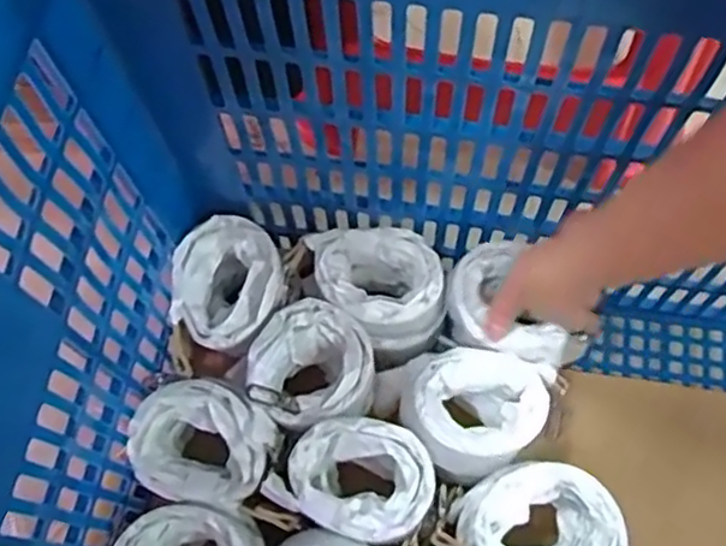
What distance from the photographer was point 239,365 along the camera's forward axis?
2.104 feet

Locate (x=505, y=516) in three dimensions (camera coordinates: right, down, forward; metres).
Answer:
(0.101, 0.173, 0.531)

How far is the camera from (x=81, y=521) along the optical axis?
510mm

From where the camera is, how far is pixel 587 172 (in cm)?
49.2

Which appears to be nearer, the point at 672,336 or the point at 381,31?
the point at 381,31

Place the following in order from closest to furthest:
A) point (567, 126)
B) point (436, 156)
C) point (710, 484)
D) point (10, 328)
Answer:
point (10, 328) → point (567, 126) → point (436, 156) → point (710, 484)

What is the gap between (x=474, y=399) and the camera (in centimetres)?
61.6

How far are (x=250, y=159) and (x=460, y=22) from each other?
0.221m

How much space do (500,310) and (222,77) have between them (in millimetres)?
257

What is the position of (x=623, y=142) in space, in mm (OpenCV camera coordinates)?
(158, -79, 457)

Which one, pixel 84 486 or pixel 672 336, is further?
pixel 672 336

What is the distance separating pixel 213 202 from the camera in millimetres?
646

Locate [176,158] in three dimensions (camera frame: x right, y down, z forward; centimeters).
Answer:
(-14.5, -8.9, 58.9)

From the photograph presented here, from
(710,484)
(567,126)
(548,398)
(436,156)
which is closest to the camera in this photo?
(567,126)

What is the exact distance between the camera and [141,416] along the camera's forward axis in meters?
0.564

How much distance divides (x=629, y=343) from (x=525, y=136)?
0.960ft

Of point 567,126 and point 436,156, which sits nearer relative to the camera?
point 567,126

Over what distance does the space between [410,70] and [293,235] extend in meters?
0.259

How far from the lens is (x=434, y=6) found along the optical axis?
14.74 inches

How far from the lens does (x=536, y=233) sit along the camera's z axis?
58.4cm

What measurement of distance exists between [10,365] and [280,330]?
23.1cm

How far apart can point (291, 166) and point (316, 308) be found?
0.116 meters

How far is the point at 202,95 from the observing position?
1.963 ft
